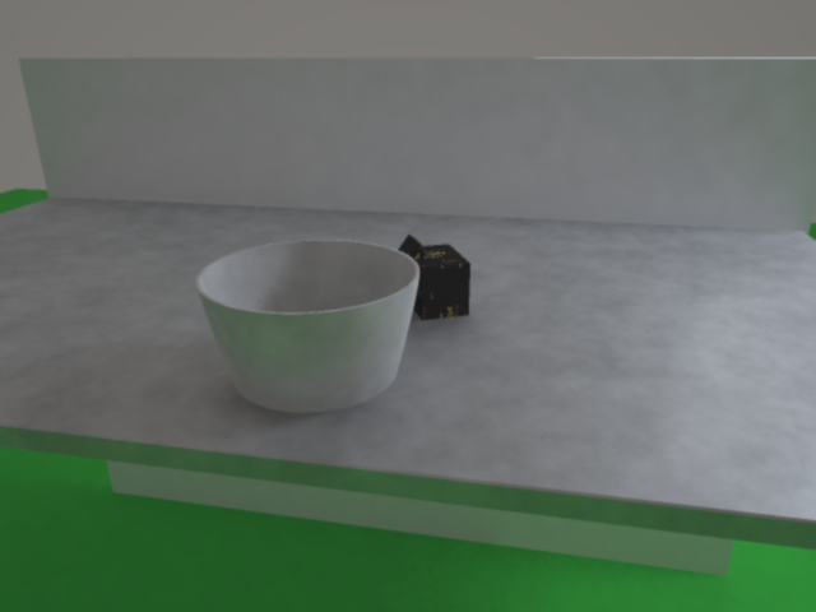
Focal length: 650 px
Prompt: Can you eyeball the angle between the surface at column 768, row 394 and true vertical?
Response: 90°

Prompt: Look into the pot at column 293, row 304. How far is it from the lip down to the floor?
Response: 0.121 meters

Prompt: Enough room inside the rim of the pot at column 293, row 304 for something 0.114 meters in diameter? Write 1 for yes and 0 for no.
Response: 1

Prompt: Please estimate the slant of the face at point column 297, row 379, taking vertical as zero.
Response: 13°

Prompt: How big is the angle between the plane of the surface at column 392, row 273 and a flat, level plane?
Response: 79°

